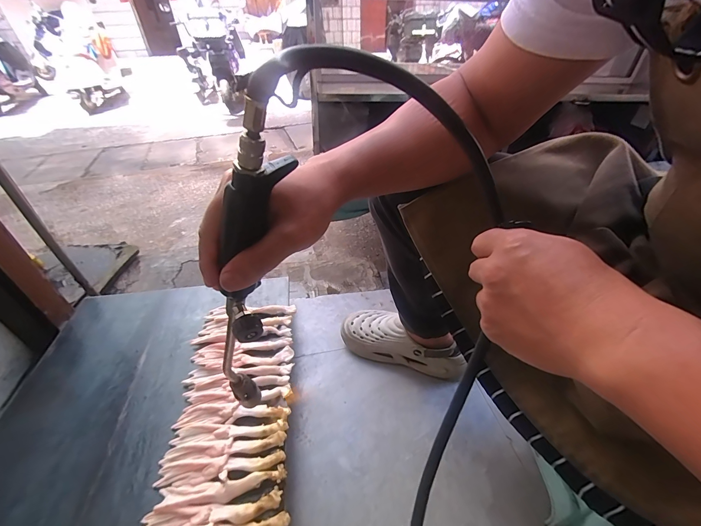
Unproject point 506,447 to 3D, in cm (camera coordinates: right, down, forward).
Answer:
(27.7, 32.7, 55.7)

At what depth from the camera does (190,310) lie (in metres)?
0.736

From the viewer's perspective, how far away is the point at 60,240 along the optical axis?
6.846 ft

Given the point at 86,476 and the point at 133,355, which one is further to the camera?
the point at 133,355

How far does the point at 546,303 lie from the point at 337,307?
65.8 cm

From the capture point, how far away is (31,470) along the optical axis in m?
0.487

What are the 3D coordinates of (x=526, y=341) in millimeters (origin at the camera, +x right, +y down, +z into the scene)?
(113, 50, 201)

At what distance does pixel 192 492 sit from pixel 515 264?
526 millimetres

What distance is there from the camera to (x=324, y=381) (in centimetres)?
66.2

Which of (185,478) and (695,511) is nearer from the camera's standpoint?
(695,511)

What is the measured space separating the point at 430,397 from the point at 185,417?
0.449 metres

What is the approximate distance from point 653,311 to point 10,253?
42.34 inches

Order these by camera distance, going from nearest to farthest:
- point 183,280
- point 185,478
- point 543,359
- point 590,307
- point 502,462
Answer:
1. point 590,307
2. point 543,359
3. point 185,478
4. point 502,462
5. point 183,280

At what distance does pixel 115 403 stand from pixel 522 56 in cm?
76.9

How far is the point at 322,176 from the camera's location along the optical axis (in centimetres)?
25.3

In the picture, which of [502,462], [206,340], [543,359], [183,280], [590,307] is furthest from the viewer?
[183,280]

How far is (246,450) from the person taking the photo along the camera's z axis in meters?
0.486

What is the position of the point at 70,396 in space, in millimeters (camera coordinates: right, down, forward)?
(-508, 242, 570)

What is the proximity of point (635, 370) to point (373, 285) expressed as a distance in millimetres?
941

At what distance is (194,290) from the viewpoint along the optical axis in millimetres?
789

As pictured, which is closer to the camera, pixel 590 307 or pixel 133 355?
pixel 590 307

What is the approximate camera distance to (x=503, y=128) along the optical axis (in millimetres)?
318

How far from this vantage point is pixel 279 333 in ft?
2.211
